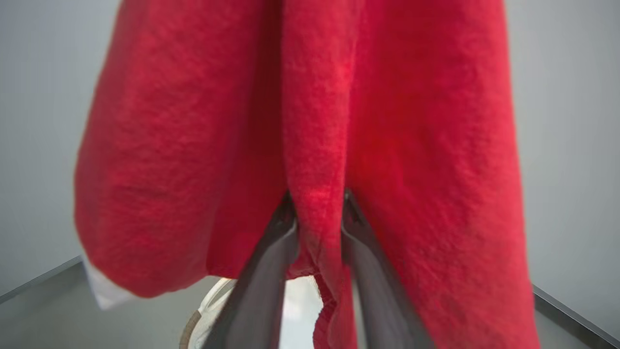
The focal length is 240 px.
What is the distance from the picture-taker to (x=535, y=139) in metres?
0.389

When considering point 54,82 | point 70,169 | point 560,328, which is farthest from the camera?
point 560,328

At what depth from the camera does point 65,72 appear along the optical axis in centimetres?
31.6

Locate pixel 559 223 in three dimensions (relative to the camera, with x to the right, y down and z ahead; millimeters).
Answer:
(453, 90, 410)

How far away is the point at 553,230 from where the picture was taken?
0.420 metres

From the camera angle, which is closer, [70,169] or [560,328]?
[70,169]

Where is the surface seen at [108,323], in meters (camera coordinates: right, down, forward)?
(-0.370, 0.275, 0.418)

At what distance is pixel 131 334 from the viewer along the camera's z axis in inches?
16.27

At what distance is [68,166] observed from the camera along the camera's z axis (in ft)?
1.224

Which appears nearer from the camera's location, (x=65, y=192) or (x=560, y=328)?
(x=65, y=192)

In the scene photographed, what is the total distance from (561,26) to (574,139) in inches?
6.74

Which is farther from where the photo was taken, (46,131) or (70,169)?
(70,169)

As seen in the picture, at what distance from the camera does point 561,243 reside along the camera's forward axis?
41.9 cm

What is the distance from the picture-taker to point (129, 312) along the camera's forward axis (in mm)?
444

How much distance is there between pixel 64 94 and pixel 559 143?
764 millimetres

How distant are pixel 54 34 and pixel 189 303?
1.656 feet

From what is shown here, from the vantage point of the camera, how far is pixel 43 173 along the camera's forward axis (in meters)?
0.352

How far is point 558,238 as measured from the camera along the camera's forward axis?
0.420m

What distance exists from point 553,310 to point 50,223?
3.266ft

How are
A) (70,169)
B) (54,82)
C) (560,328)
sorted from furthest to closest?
(560,328) → (70,169) → (54,82)

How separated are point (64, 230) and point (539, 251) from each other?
2.957ft

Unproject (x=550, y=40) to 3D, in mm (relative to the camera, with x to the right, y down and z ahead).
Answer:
(352, -195, 325)

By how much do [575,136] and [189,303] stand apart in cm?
75.3
